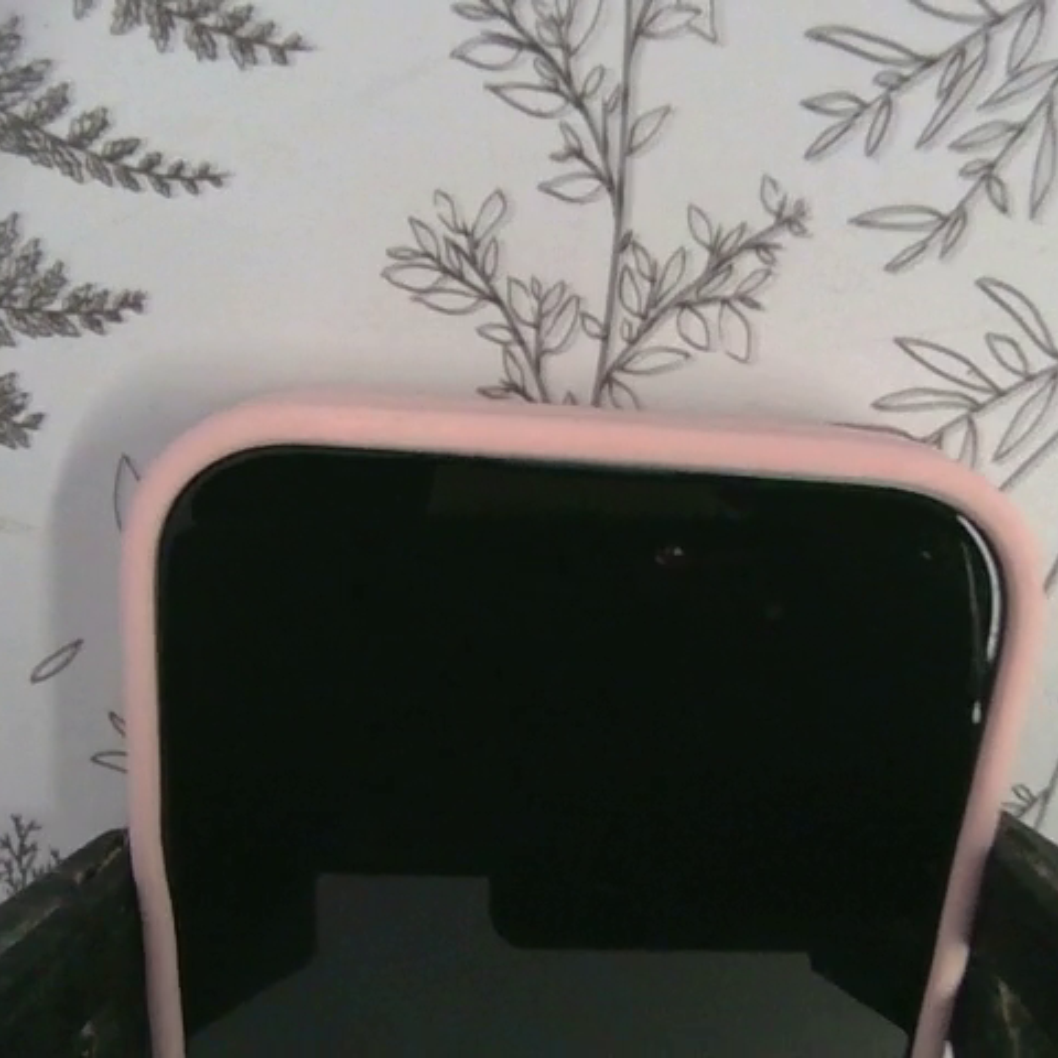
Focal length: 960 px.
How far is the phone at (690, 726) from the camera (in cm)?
8.5
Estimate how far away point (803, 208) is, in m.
0.08
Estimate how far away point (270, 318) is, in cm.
8.3
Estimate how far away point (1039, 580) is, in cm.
8.4
